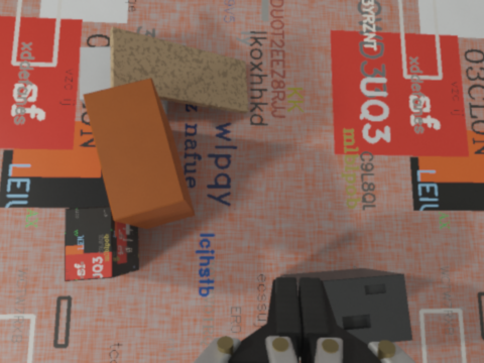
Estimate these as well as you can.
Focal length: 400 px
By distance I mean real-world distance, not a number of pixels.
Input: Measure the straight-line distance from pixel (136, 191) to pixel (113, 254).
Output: 0.05 m
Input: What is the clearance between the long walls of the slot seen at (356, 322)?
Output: 0.01 m
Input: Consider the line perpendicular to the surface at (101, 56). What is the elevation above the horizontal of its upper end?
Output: 90 deg
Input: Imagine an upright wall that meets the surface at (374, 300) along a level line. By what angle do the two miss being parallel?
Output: 90 deg
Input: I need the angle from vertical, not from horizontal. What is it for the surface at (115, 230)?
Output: 2 deg
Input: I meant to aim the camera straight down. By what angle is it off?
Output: 10 deg
